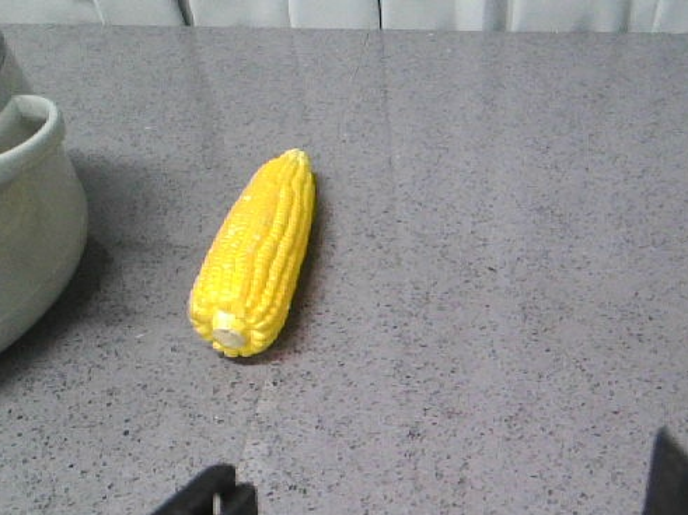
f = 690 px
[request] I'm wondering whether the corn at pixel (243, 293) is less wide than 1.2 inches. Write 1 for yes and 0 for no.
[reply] 0
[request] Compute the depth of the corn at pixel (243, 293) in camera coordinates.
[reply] 360 millimeters
